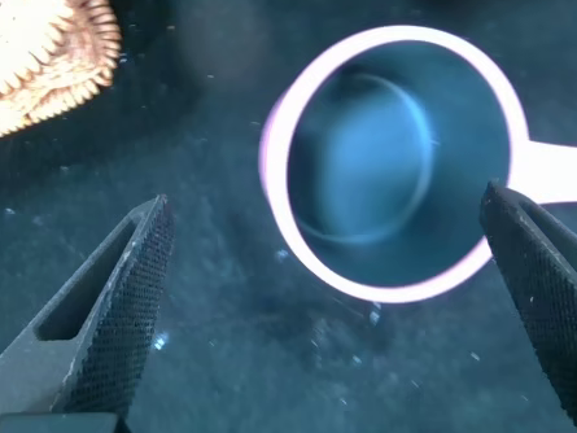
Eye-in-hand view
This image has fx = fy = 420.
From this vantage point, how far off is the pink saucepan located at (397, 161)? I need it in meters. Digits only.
0.183
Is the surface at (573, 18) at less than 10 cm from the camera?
no
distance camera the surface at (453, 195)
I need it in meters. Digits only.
0.167
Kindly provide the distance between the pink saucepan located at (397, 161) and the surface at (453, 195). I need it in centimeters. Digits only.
2.9
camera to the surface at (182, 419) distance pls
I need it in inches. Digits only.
7.6
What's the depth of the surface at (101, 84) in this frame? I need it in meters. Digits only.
0.160
